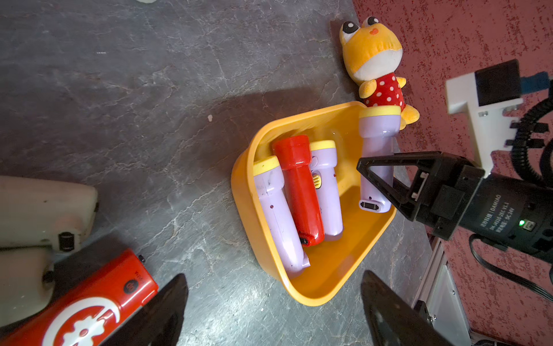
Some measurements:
1. Straight-line distance, point <83, 35> to point <317, 272>? I need it in centimeters.
29.4 cm
2. Straight-line distance, point <71, 194> to point <444, 204>? I need it in centimeters.
27.8 cm
3. Straight-line distance, point <467, 316> to point <231, 59>? I need it in centimeters.
85.7 cm
4. Check: point <231, 59> nearer than 50 cm to camera? Yes or no?
yes
5. Which one is closer to the lens, point <317, 272> or point <467, 316>, in this image?
point <317, 272>
6. Camera-to-point <83, 35> range? I need it in centimeters.
15.8 cm
